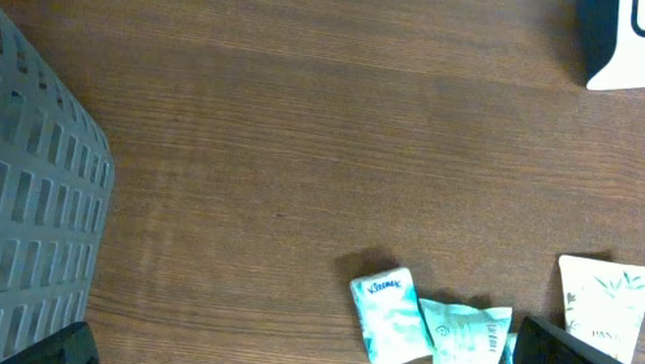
For the spot at pixel 11,89 versus the spot at pixel 377,3, closer to the camera is the spot at pixel 11,89.
The range from the camera to the spot at pixel 386,133 is 42 cm.
The range from the camera to the spot at pixel 579,329 is 38 cm.
The distance of the spot at pixel 377,3 from the spot at pixel 579,329 is about 37 cm.
The z-distance from the camera to the spot at pixel 357,85 is 43 cm.
